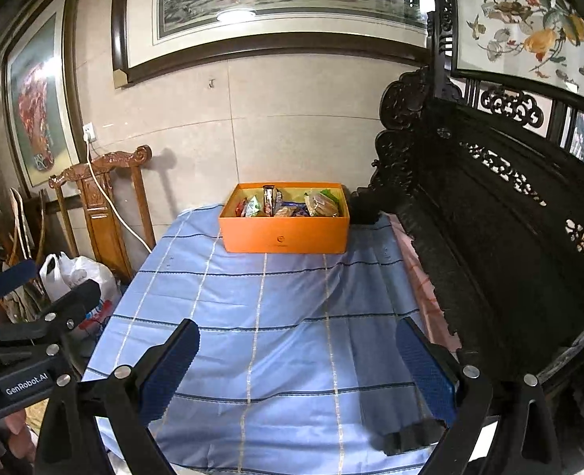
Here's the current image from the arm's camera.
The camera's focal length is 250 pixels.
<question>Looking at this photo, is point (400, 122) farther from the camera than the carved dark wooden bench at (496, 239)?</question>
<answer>yes</answer>
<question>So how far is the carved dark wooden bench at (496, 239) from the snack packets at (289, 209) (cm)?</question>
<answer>51.2 cm</answer>
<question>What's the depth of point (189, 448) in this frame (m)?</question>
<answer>0.261 m</answer>
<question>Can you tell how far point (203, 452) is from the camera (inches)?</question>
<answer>10.2 in</answer>
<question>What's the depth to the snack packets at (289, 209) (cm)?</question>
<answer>67.2 cm</answer>
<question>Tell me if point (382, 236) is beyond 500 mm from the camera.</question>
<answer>yes</answer>
